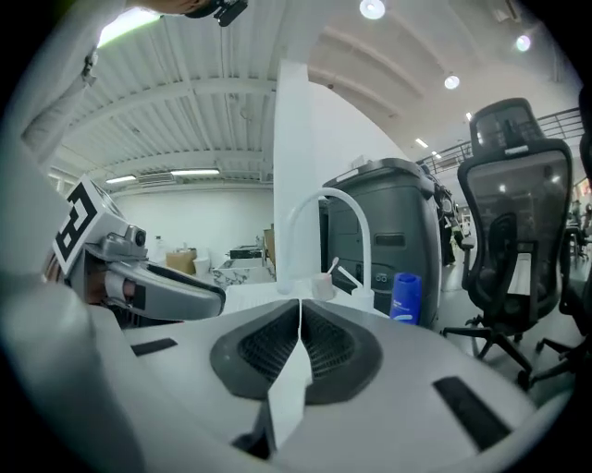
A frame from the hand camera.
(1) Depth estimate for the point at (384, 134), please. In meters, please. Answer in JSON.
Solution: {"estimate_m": 2.336}
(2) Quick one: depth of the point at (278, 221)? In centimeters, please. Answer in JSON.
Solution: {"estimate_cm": 76.1}
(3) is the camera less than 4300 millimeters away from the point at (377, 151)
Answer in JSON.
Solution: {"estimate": true}
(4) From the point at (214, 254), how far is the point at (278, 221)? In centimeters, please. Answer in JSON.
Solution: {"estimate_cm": 403.8}
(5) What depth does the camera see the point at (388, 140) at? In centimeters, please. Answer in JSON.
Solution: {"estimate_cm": 236.1}
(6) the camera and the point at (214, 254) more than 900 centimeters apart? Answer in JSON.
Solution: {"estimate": false}
